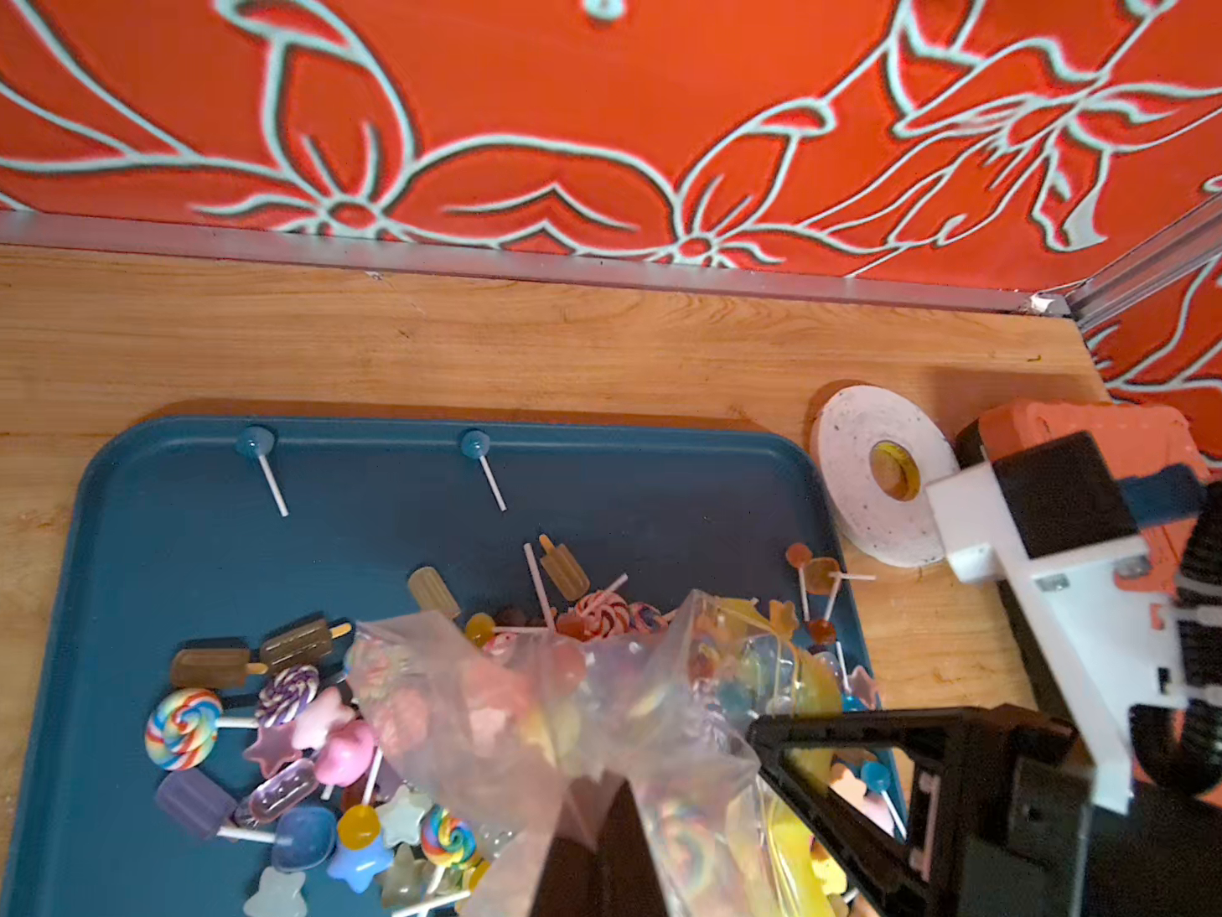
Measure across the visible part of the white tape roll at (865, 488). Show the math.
Real span ≈ 12.3 cm
Edge pixels: (860, 386), (923, 566)
Span in the image = √((923 − 860)² + (566 − 386)²) = 191 px
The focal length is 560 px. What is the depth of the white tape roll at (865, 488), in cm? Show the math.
Depth = focal length × real span / span in the image = 560 × 12.3 / 191 = 36.1 cm
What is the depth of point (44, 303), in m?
0.265
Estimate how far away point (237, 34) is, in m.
0.243
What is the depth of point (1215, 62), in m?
0.352
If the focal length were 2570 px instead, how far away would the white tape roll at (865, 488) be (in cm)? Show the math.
Depth = focal length × real span / span in the image = 2570 × 12.3 / 191 = 165.5 cm
